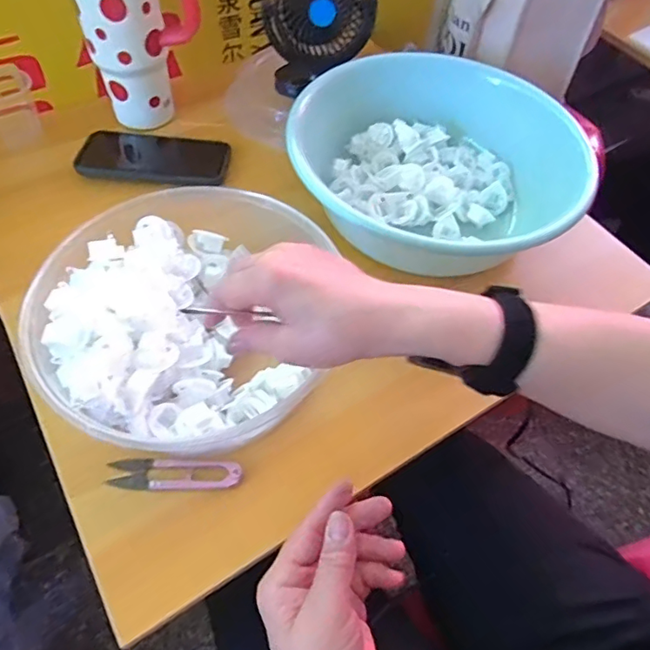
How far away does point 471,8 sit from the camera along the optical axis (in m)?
0.638

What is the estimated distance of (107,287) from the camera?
41.9 cm

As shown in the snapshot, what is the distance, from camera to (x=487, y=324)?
0.300m

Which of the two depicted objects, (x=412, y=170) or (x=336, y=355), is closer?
(x=336, y=355)

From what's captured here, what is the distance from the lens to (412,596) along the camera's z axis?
0.521m

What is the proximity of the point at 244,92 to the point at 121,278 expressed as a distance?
364 millimetres

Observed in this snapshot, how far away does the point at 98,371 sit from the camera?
0.381 meters

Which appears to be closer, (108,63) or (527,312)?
(527,312)

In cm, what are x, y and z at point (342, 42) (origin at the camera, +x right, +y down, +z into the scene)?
(2.0, -33.0, 61.1)

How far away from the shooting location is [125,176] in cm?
59.0

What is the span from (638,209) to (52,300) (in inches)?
55.02

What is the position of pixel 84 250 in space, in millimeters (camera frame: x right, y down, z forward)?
(-195, -61, 438)

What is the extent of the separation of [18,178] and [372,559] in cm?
55.8

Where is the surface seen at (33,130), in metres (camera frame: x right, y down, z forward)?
(-0.346, -0.232, 0.635)

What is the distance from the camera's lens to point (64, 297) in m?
0.413

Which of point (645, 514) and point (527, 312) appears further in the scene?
point (645, 514)

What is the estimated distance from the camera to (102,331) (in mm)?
402

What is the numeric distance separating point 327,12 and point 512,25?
23.3 cm

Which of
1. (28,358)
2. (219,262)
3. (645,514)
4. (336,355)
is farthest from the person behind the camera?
(645,514)

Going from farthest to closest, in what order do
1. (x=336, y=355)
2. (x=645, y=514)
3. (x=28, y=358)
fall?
(x=645, y=514)
(x=28, y=358)
(x=336, y=355)

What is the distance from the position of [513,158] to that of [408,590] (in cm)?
47.1

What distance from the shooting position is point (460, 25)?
0.671m

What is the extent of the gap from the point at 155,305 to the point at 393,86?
0.388m
